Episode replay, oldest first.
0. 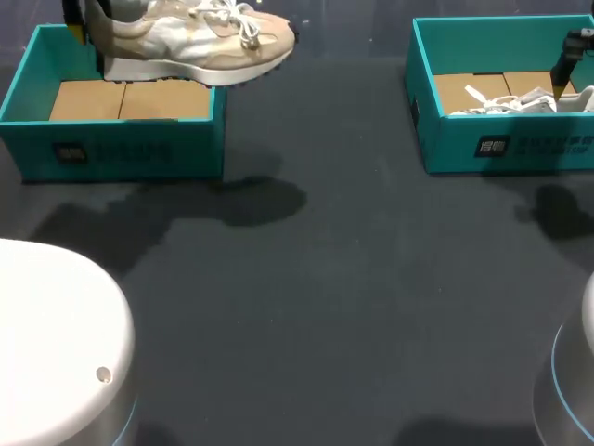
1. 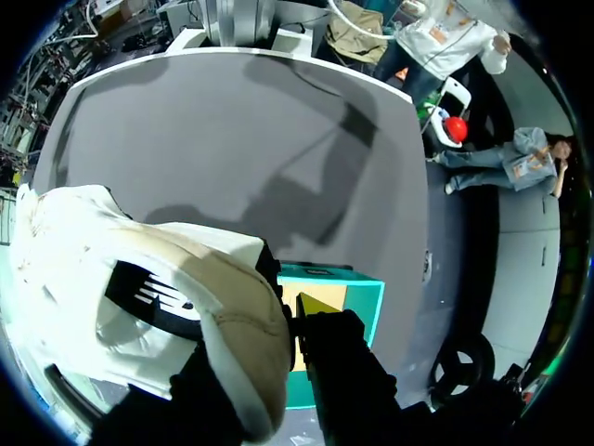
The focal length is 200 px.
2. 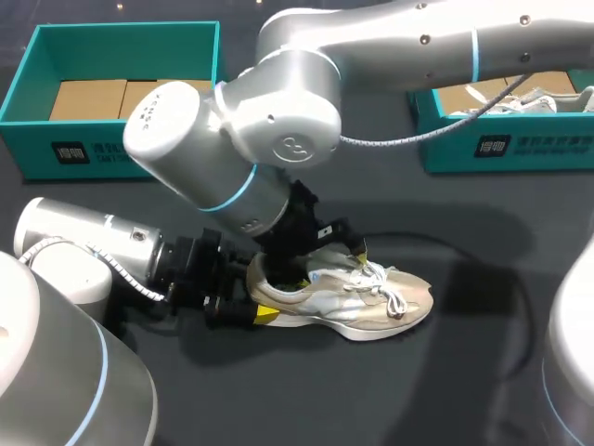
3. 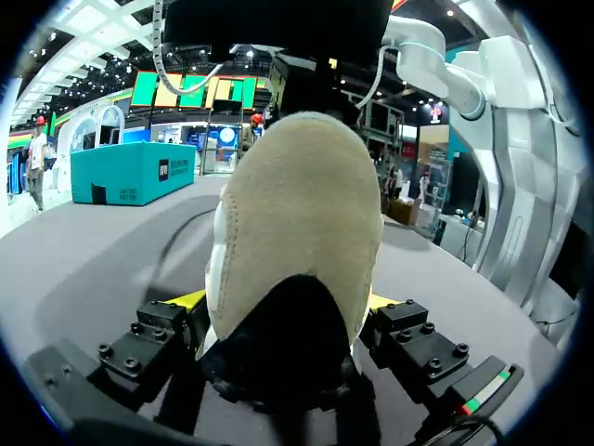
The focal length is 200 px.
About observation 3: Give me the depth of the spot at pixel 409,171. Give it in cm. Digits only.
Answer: 371.4
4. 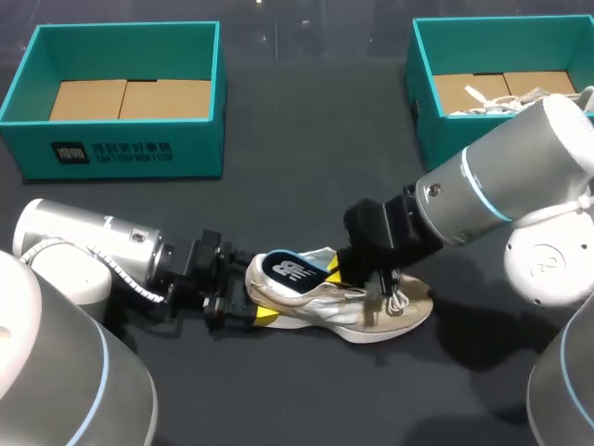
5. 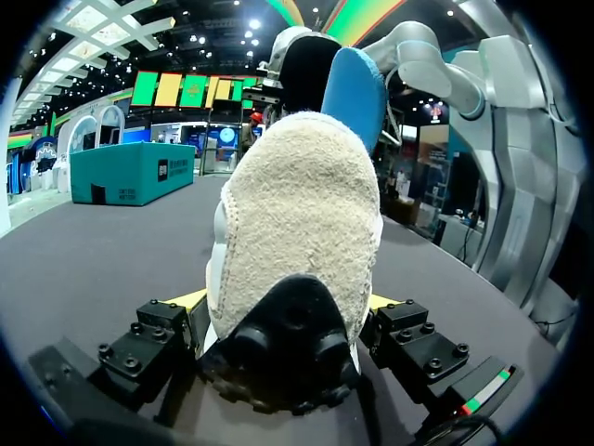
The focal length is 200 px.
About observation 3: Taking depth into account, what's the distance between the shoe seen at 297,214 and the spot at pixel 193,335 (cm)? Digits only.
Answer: 7.4
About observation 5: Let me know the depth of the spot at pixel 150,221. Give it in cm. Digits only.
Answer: 26.8
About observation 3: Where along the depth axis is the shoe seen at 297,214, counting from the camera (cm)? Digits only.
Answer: 6.3
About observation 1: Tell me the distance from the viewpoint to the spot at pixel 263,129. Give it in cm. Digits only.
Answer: 44.1
